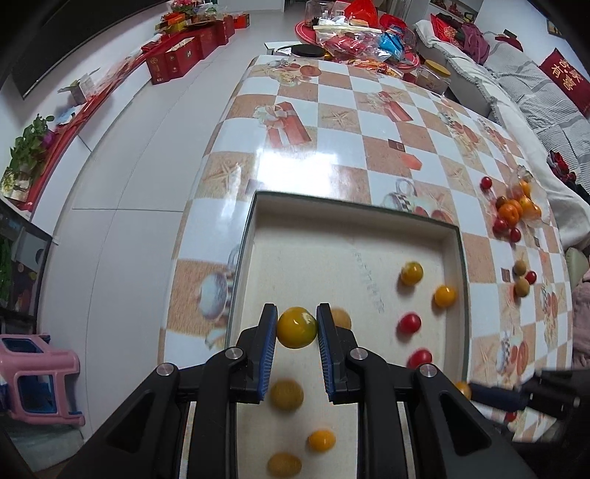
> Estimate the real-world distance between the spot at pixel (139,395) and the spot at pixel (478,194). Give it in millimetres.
414
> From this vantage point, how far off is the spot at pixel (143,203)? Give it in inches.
32.2
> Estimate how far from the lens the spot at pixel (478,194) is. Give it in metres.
0.261
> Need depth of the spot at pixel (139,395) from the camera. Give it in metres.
0.049
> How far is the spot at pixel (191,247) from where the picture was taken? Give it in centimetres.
19.4
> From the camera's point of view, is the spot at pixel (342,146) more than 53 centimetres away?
no
